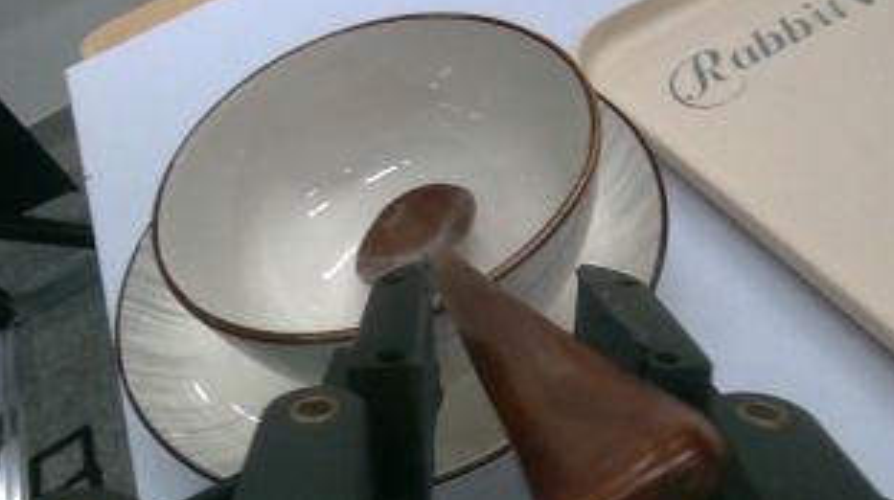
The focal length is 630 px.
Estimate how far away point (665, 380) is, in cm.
8.3
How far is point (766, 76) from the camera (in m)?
0.24
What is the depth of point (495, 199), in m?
0.20
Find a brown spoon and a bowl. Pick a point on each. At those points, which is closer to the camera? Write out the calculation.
Brown spoon: pixel (613, 498), depth ≈ 6.7 cm
Bowl: pixel (424, 99), depth ≈ 19.7 cm
Compare the depths: 6.7 < 19.7
Closer to the camera: brown spoon
